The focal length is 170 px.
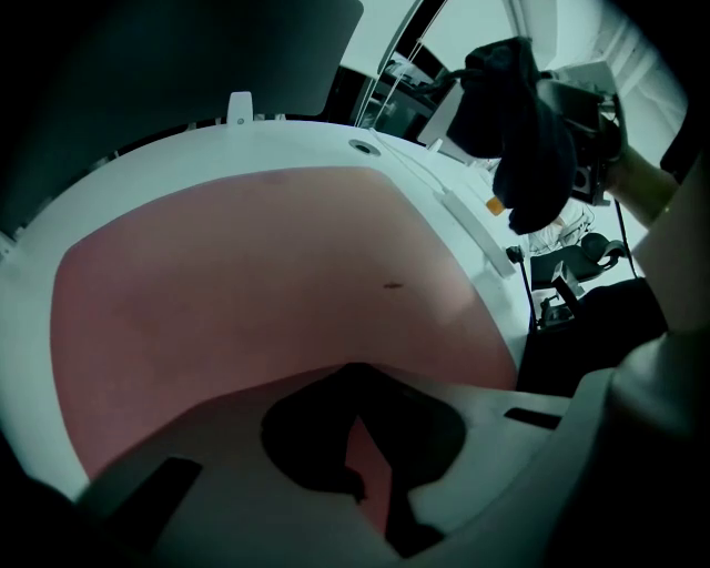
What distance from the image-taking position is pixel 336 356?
0.337 feet

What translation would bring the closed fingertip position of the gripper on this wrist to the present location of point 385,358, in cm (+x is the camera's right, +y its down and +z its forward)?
(1.5, 0.0, 0.3)

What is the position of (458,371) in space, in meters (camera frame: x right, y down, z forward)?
(0.099, 0.082, 0.133)

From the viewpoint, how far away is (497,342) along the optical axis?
175 mm

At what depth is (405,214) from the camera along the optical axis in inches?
7.97

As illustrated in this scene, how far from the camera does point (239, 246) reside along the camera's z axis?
0.11m

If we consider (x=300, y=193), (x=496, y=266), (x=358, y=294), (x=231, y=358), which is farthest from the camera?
(x=496, y=266)

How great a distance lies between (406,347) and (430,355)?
2.7cm

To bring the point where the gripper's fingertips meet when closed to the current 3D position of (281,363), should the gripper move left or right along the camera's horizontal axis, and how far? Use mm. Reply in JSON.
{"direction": "left", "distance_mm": 51}

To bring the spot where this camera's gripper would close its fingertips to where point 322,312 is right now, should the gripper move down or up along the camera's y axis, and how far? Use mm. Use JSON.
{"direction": "up", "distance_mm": 34}

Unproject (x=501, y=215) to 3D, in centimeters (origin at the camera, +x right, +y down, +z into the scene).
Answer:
(59.8, -27.7, 52.0)

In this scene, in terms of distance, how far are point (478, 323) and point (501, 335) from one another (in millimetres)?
65

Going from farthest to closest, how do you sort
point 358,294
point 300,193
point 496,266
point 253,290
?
point 496,266 → point 300,193 → point 358,294 → point 253,290

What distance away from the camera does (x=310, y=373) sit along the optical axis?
0.309ft

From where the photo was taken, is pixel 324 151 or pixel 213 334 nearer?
pixel 213 334

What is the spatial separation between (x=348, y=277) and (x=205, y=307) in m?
0.10

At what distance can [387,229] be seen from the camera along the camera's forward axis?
0.574 ft

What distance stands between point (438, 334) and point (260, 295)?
14.9 cm

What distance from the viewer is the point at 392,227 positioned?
17.8 cm

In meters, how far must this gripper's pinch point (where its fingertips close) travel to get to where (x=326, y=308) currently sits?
0.04

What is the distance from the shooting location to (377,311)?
0.13 m

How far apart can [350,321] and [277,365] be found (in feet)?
0.18

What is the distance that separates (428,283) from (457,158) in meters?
0.83

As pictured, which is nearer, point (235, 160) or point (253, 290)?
point (253, 290)

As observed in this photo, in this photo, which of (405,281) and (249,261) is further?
(405,281)

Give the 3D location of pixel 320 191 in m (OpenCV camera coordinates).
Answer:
(-0.036, -0.098, 0.162)

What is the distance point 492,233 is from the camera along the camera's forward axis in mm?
340
